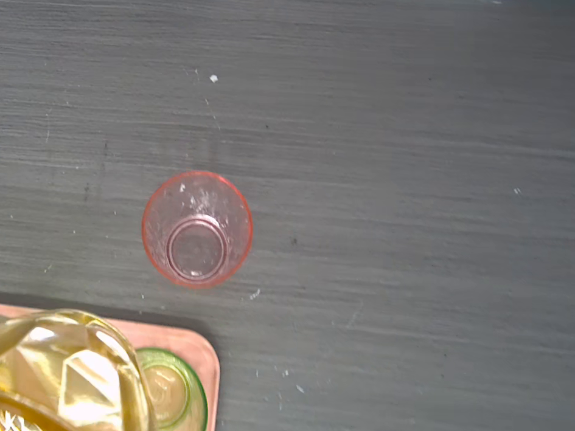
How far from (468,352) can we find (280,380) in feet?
0.565

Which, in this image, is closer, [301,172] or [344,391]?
[344,391]

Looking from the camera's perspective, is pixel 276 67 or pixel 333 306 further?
pixel 276 67

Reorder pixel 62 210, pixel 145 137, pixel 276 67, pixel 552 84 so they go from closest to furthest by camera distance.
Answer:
pixel 62 210 → pixel 145 137 → pixel 276 67 → pixel 552 84

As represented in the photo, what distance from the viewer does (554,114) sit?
49.2cm

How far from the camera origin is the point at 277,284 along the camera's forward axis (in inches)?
15.52

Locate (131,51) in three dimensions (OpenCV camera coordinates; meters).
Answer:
(-0.166, -0.163, 0.422)

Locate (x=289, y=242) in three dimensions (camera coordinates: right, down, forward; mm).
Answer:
(-2, 26, 407)

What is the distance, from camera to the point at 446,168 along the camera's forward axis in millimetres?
457

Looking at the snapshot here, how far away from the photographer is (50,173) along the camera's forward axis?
373mm

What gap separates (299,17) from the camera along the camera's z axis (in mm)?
467

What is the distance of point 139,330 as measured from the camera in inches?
13.78

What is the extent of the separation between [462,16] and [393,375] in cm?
34.8

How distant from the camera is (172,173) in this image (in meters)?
0.399

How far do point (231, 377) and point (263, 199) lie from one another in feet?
0.533

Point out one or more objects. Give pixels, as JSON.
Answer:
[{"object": "small pink glass", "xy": [196, 229]}]

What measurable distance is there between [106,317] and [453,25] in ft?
1.463

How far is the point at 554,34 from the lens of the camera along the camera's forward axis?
1.687 feet
